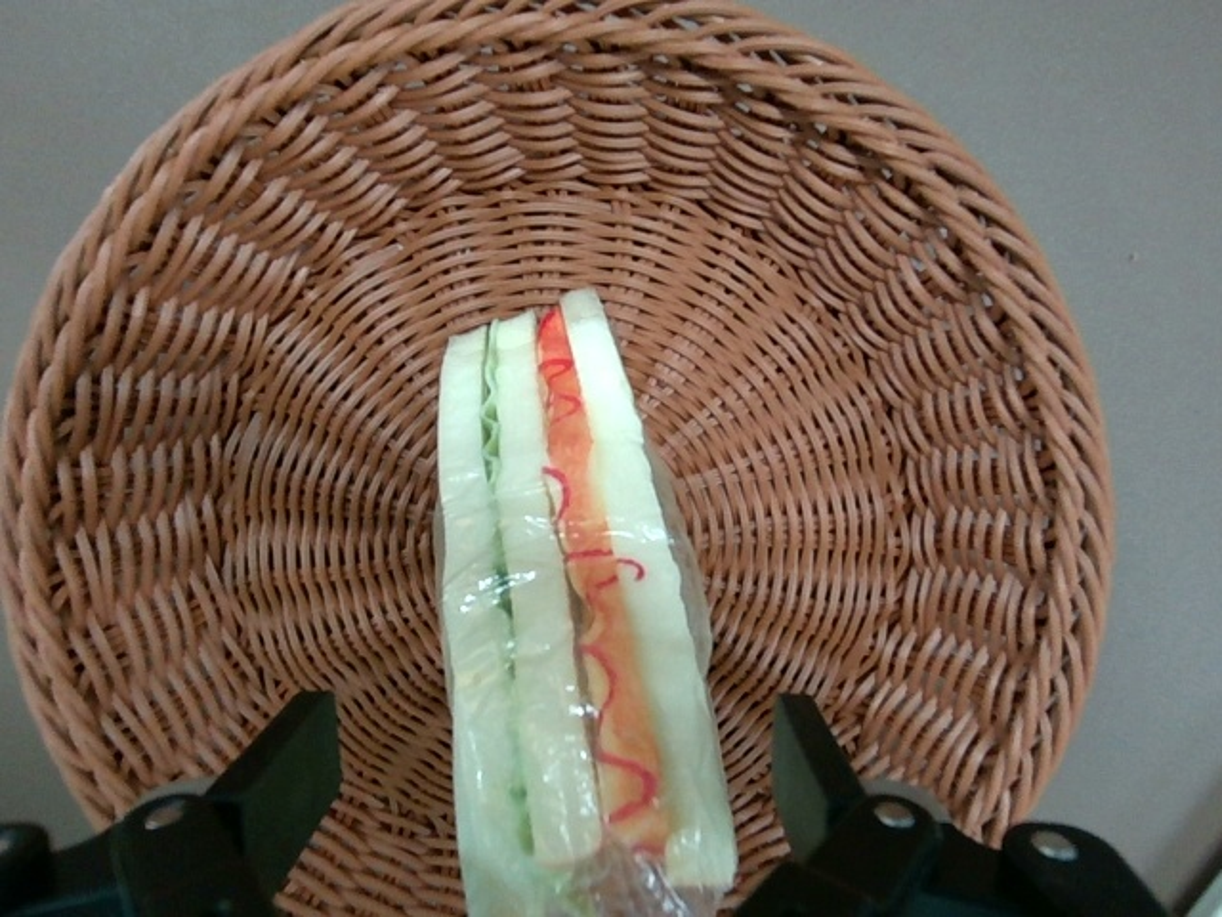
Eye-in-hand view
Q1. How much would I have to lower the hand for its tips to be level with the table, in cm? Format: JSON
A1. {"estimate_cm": 8.9}

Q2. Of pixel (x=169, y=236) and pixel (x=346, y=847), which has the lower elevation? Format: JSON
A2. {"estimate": "pixel (x=346, y=847)"}

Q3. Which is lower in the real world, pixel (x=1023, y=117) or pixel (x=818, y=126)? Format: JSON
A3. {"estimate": "pixel (x=1023, y=117)"}

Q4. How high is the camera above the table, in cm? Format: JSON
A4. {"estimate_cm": 24.5}

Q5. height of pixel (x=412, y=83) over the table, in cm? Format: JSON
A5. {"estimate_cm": 4.6}

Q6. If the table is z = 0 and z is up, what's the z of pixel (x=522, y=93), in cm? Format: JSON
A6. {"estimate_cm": 4.0}

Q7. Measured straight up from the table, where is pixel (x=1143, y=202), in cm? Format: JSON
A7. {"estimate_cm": 0.0}

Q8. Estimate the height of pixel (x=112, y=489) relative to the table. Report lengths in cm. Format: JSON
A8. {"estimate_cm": 3.8}

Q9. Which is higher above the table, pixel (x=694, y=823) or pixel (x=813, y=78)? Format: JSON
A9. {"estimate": "pixel (x=694, y=823)"}

